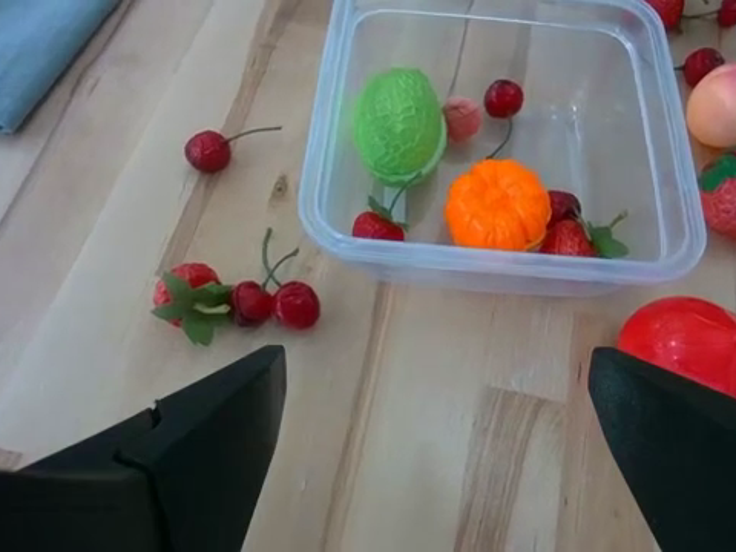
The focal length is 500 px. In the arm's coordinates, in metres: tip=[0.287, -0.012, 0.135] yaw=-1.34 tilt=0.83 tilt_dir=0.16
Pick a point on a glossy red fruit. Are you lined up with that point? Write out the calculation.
Glossy red fruit: at (699, 345)
Where the gripper would land if lowered vertically: (399, 457)
Error right in the image ~ 0.121 m
Error up in the image ~ 0.036 m
Image right, in the arm's axes = (cos(yaw), sin(yaw)) = (cos(-1.34), sin(-1.34)) = (0.229, -0.973)
Image up, in the arm's axes = (-sin(yaw), cos(yaw)) = (0.973, 0.229)
Move = error right * image right + error up * image up = 0.121 * (0.229, -0.973) + 0.036 * (0.973, 0.229) = (0.063, -0.109) m
Target = tip + move = (0.287, -0.012) + (0.063, -0.109) = (0.350, -0.121) m
Distance to move = sqrt(0.063**2 + (-0.109)**2) = 0.126 m
Lined up (within 0.02 m)? 0.126 >= 0.02, so no
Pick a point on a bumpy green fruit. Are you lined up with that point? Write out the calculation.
Bumpy green fruit: at (399, 126)
Where the gripper would land if lowered vertically: (399, 457)
Error right in the image ~ -0.003 m
Error up in the image ~ 0.146 m
Image right, in the arm's axes = (cos(yaw), sin(yaw)) = (cos(-1.34), sin(-1.34)) = (0.229, -0.973)
Image up, in the arm's axes = (-sin(yaw), cos(yaw)) = (0.973, 0.229)
Move = error right * image right + error up * image up = -0.003 * (0.229, -0.973) + 0.146 * (0.973, 0.229) = (0.141, 0.036) m
Target = tip + move = (0.287, -0.012) + (0.141, 0.036) = (0.428, 0.024) m
Distance to move = sqrt(0.141**2 + 0.036**2) = 0.146 m
Lined up (within 0.02 m)? 0.146 >= 0.02, so no
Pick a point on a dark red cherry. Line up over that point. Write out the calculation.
Dark red cherry: at (503, 100)
Where the gripper would land if lowered vertically: (399, 457)
Error right in the image ~ 0.061 m
Error up in the image ~ 0.195 m
Image right, in the arm's axes = (cos(yaw), sin(yaw)) = (cos(-1.34), sin(-1.34)) = (0.229, -0.973)
Image up, in the arm's axes = (-sin(yaw), cos(yaw)) = (0.973, 0.229)
Move = error right * image right + error up * image up = 0.061 * (0.229, -0.973) + 0.195 * (0.973, 0.229) = (0.204, -0.015) m
Target = tip + move = (0.287, -0.012) + (0.204, -0.015) = (0.491, -0.027) m
Distance to move = sqrt(0.204**2 + (-0.015)**2) = 0.205 m
Lined up before moving (within 0.02 m)? 0.205 >= 0.02, so no
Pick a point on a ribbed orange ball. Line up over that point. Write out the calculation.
Ribbed orange ball: at (497, 206)
Where the gripper would land if lowered vertically: (399, 457)
Error right in the image ~ 0.045 m
Error up in the image ~ 0.108 m
Image right, in the arm's axes = (cos(yaw), sin(yaw)) = (cos(-1.34), sin(-1.34)) = (0.229, -0.973)
Image up, in the arm's axes = (-sin(yaw), cos(yaw)) = (0.973, 0.229)
Move = error right * image right + error up * image up = 0.045 * (0.229, -0.973) + 0.108 * (0.973, 0.229) = (0.115, -0.019) m
Target = tip + move = (0.287, -0.012) + (0.115, -0.019) = (0.402, -0.031) m
Distance to move = sqrt(0.115**2 + (-0.019)**2) = 0.117 m
Lined up before moving (within 0.02 m)? 0.117 >= 0.02, so no
